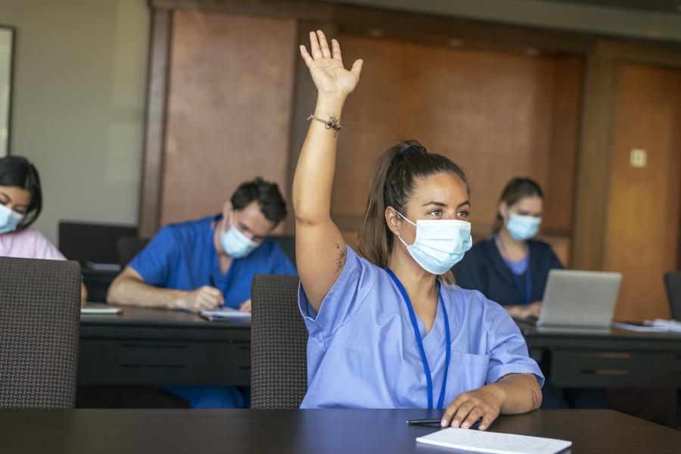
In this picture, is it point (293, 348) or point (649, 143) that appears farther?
point (649, 143)

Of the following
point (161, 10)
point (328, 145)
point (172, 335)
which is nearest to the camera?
point (328, 145)

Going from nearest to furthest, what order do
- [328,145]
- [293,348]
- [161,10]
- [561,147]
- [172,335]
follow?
[328,145] < [293,348] < [172,335] < [161,10] < [561,147]

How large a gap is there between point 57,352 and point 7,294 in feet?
0.52

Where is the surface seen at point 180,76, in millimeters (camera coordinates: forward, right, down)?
(5574, -1057, -997)

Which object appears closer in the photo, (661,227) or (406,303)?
(406,303)

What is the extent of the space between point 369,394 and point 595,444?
450 mm

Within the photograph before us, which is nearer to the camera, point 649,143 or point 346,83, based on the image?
point 346,83

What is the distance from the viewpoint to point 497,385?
5.22 ft

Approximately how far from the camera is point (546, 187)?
6.85 m

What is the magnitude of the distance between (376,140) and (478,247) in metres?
2.86

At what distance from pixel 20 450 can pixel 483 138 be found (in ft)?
19.7

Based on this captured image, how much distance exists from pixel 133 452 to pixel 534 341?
210 cm

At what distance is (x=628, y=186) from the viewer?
22.1ft

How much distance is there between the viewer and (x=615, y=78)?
6.50 metres

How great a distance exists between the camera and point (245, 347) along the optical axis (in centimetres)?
269

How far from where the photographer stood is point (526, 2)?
20.3 ft

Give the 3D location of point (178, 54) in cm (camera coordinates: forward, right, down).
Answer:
(556, -106, -114)

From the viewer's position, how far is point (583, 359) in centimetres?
301

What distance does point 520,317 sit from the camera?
138 inches

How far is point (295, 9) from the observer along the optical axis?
564 centimetres

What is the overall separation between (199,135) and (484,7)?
7.43 ft

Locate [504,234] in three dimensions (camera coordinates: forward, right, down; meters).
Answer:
(3.97, 0.77, 0.03)
